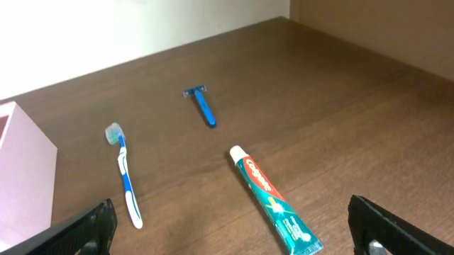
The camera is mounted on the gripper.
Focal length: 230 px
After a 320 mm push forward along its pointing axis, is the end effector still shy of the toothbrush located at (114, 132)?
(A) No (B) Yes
A

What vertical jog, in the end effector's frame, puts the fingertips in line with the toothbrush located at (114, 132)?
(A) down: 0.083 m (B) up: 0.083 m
A

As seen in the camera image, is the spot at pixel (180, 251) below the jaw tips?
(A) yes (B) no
A

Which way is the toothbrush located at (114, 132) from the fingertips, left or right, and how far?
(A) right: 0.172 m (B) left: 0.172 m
B

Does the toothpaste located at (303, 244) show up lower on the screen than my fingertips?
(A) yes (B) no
A

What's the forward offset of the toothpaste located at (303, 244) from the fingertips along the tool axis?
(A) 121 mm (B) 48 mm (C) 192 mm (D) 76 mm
D

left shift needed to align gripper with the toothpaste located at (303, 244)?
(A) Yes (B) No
B

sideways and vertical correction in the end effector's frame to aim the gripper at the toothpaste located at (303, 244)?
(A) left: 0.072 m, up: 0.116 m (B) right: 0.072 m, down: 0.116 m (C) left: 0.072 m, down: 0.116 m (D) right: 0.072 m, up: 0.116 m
B

